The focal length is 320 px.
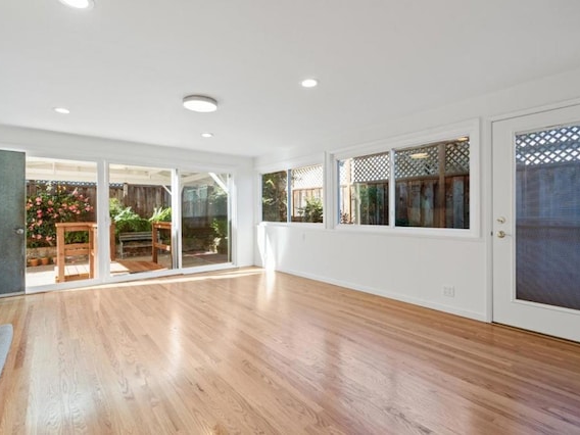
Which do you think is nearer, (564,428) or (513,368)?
(564,428)

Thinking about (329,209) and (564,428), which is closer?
(564,428)

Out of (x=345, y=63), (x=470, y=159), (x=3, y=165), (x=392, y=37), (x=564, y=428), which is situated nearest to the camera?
(x=564, y=428)

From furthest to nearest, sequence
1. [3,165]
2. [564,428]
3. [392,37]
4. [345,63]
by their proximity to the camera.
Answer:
[3,165], [345,63], [392,37], [564,428]

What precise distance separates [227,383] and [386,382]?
106 cm

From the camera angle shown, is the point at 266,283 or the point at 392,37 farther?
the point at 266,283

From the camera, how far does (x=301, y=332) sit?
298 centimetres

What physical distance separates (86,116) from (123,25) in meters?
2.27

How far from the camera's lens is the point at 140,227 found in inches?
220

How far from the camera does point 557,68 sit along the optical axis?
106 inches

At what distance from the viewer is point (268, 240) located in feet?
20.7

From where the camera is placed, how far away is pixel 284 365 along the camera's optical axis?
2349mm

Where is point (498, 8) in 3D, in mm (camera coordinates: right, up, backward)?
(1217, 1219, -1875)

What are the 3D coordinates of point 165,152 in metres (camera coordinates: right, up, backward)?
(-2.19, 1.14, -5.48)

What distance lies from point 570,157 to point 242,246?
5181 mm

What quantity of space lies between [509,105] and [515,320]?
6.79ft

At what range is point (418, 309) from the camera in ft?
12.0

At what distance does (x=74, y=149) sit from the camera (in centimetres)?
459

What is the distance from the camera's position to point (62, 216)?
187 inches

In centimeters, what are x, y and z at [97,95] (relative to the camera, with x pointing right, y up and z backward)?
(-191, 121, -307)

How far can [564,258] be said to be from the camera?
285 centimetres

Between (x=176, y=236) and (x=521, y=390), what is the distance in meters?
5.14

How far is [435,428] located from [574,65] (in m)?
3.00
